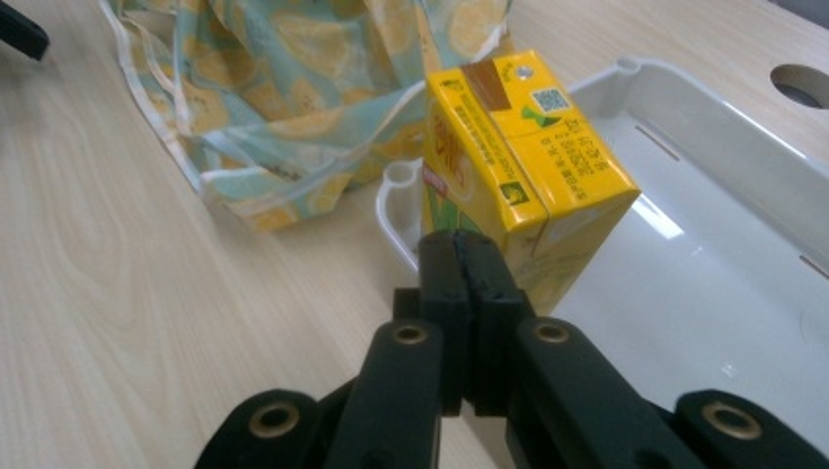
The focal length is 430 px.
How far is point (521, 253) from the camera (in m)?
0.101
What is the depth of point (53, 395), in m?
0.187
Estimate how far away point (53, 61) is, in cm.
30.6
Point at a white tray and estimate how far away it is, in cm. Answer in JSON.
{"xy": [698, 298], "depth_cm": 21.7}
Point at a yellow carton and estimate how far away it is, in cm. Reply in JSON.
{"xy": [528, 180], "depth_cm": 11.5}
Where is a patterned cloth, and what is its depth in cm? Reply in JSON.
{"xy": [274, 83], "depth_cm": 24.2}
